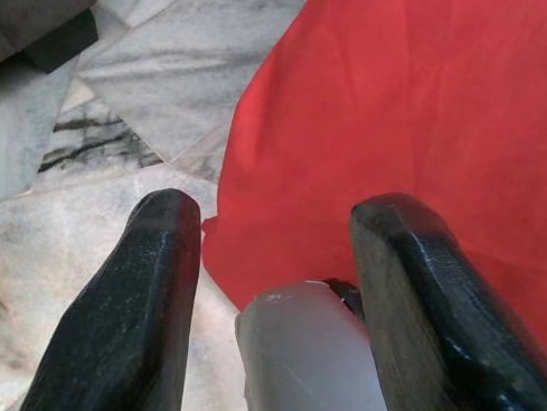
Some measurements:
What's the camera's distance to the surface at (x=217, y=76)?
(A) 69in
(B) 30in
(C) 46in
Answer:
B
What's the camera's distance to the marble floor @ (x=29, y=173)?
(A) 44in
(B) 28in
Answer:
B
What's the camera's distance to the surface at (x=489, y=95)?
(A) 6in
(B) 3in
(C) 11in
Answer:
C
